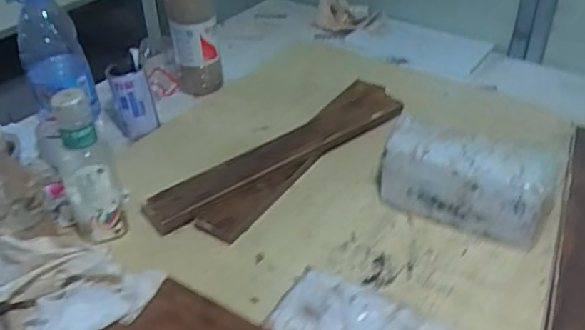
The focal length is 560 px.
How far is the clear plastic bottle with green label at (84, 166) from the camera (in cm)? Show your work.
Edges: (57, 92), (113, 239)
Real span: about 19.1 cm
Span in pixels = sqrt((113 - 57)^2 + (239 - 92)^2) = 157 px
Distance from the camera = focal length * real span / span in pixels = 560 * 19.1 / 157 = 68.1 cm
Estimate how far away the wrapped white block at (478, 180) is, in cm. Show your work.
Edges: (381, 157), (553, 205)
Real span: about 23.6 cm
Span in pixels = sqrt((553 - 381)^2 + (205 - 157)^2) = 179 px
Distance from the camera = focal length * real span / span in pixels = 560 * 23.6 / 179 = 73.8 cm
